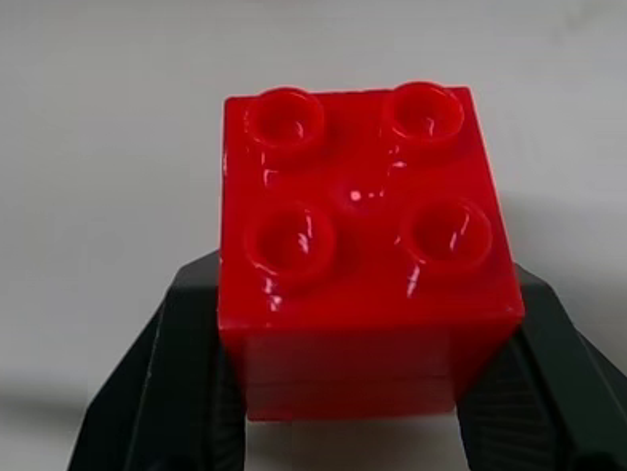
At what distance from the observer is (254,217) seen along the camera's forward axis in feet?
0.22

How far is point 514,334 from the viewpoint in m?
0.07

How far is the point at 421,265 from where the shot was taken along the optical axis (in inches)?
2.62

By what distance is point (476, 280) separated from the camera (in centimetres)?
6.9

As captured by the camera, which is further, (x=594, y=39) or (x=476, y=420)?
(x=594, y=39)

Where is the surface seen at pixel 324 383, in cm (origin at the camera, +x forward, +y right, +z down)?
(8.0, 0.1, 1.8)

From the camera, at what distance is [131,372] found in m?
0.07

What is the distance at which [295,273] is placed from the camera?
0.07 metres

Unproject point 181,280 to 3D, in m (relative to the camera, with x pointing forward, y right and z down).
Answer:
(0.081, -0.017, 0.006)

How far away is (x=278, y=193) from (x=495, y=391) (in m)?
0.03

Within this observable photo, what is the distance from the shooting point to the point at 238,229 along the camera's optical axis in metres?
0.07

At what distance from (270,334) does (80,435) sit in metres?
0.02

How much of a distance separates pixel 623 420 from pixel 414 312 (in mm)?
22

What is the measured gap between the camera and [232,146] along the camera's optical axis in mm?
75

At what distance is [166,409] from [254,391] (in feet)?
0.07

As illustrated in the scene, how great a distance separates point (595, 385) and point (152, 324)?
4.8 centimetres

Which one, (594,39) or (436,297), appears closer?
(436,297)

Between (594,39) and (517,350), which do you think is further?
(594,39)

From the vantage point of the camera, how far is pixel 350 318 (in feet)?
0.22

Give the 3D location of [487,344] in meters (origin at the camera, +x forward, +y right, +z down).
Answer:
(0.072, 0.019, 0.012)

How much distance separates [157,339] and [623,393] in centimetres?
4.9
